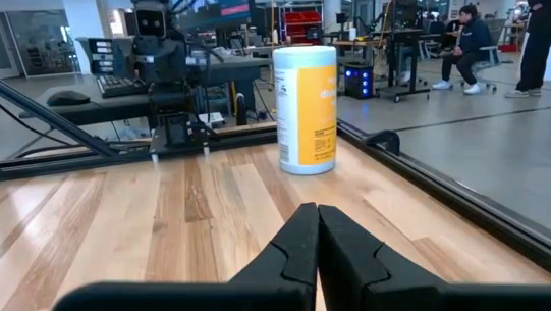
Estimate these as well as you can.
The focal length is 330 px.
How much distance separates the camera from the spot at pixel (484, 6)?
[A] 35 ft [B] 16 ft
[B] 16 ft
camera to the spot at pixel (394, 91) longer than camera to the spot at pixel (362, 206)?
[A] No [B] Yes
[B] Yes
I'm trying to figure out if the spot at pixel (400, 123) or the spot at pixel (113, 95) is closer to the camera. Which?
[A] the spot at pixel (400, 123) [B] the spot at pixel (113, 95)
[B] the spot at pixel (113, 95)
Looking at this photo, what's the depth of the spot at pixel (491, 154)?
[A] 5 ft [B] 10 ft [C] 2 ft
[B] 10 ft
